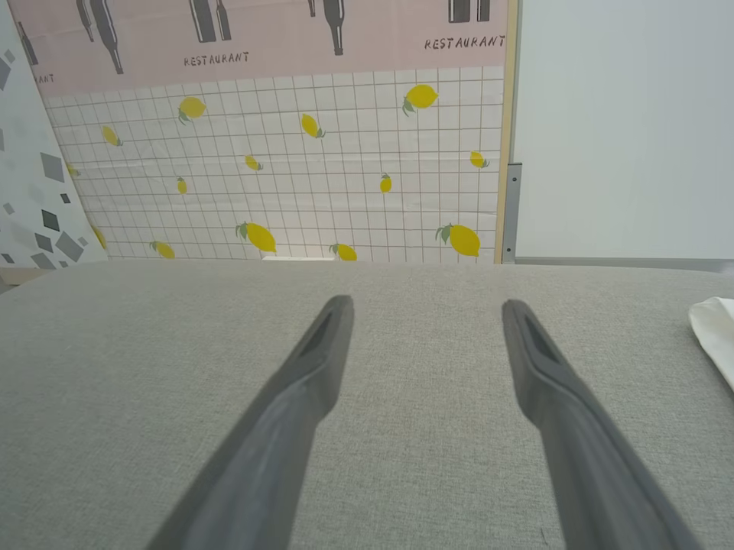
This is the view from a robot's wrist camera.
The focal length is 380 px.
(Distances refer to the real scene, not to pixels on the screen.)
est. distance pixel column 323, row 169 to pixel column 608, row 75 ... 0.76 m
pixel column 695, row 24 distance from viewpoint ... 0.77 m
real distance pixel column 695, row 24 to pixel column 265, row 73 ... 1.03 m
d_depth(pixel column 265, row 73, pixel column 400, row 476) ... 0.70 m
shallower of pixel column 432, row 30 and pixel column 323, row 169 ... pixel column 432, row 30
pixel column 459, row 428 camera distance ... 0.25 m
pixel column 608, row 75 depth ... 0.87 m
